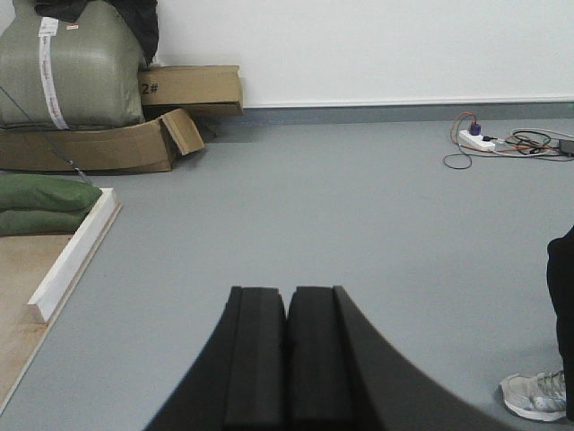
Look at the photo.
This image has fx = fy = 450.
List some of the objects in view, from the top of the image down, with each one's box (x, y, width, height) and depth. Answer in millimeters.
green wrapped bale: [0, 0, 144, 129], 1917 mm
cardboard box: [138, 66, 105, 52], 2206 mm
cardboard box: [0, 109, 204, 63], 2055 mm
white power strip: [459, 130, 37, 21], 2278 mm
wooden board: [0, 189, 120, 225], 1495 mm
white sneaker: [500, 371, 66, 51], 1022 mm

